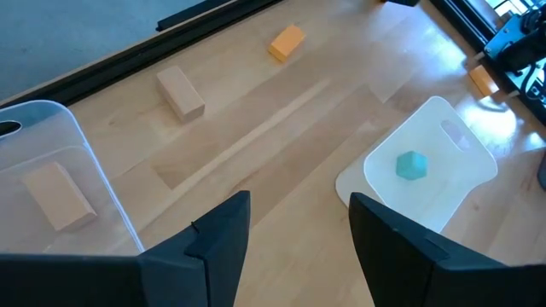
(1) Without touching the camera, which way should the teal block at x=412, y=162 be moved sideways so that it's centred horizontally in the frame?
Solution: Left.
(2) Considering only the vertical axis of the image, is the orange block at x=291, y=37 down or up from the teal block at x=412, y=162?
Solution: Up.
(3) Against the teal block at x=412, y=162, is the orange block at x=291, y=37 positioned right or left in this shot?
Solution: Left.
